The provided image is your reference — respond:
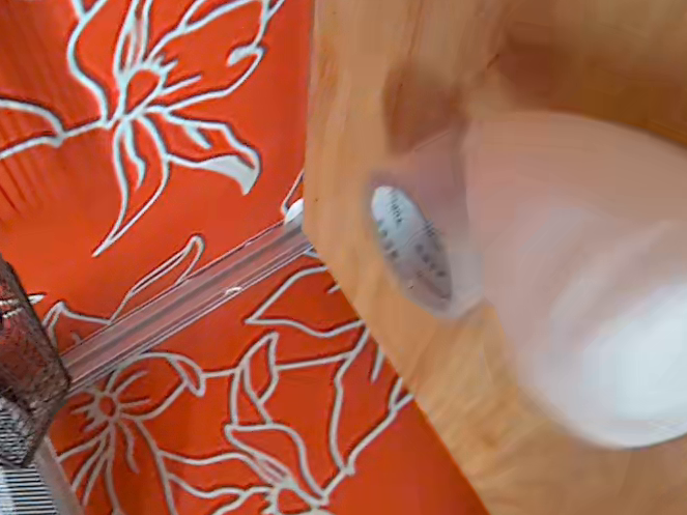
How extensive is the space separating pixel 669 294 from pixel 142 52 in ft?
1.194

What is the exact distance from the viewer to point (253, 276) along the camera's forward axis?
0.801m

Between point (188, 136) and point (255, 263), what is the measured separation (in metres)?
0.244

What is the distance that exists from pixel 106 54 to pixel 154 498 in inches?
17.38

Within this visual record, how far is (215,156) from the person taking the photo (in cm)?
62.4

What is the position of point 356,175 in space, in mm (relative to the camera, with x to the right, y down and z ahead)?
(4, -57, 572)

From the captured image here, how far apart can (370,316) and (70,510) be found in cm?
33.9

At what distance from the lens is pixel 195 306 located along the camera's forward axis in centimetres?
78.0

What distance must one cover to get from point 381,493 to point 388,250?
0.349 m

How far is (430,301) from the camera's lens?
450mm

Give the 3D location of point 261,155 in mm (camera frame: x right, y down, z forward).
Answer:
(-83, -87, 672)

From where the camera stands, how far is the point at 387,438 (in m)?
0.751

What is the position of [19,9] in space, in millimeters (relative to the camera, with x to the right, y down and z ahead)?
(-188, -132, 391)

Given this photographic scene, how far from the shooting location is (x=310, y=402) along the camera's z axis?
2.495 feet

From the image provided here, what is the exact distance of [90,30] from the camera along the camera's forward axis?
435mm

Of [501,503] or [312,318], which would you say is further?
[312,318]

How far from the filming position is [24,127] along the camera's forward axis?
45.6 centimetres

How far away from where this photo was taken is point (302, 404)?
758 millimetres

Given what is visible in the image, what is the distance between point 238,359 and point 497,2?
1.671ft

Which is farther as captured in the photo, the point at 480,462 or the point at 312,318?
the point at 312,318
